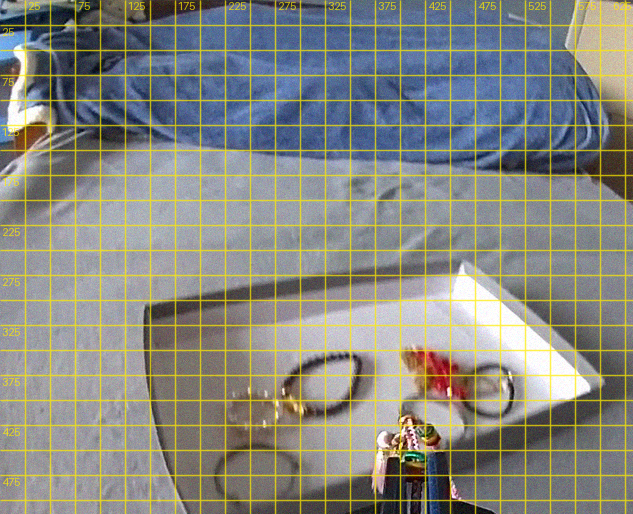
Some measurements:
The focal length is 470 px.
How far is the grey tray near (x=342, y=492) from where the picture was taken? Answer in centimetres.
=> 21.1 cm
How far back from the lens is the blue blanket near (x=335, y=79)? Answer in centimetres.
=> 98.8 cm
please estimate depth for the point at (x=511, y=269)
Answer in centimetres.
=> 53.2 cm
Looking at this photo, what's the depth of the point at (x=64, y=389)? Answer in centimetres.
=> 29.9 cm
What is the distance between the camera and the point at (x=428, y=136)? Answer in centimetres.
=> 99.6 cm
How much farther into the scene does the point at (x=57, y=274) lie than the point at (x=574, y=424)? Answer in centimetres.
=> 14.8 cm
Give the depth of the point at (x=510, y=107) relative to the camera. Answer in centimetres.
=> 98.0 cm
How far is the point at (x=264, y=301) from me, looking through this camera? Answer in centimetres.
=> 37.6 cm
